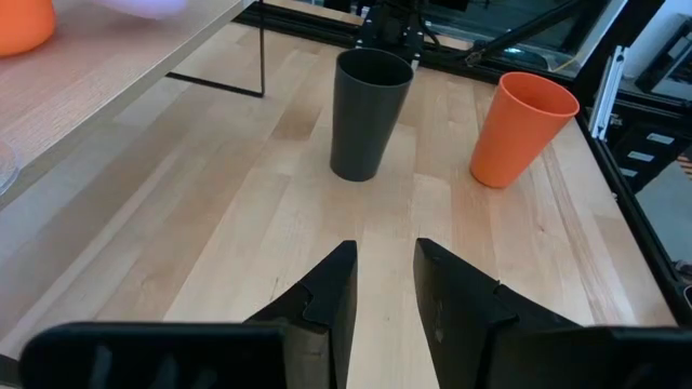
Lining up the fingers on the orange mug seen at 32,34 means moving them 21.5 cm left and 7.9 cm up.
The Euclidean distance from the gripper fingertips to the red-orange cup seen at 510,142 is 33.4 cm.
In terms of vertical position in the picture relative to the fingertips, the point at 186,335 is further down.
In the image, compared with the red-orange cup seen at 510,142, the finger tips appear lower.
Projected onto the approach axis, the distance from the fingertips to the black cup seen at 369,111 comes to 25.3 cm.
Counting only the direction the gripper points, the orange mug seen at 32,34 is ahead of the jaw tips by 15.0 cm.
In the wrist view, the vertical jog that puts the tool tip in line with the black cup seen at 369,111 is 1.8 cm up.
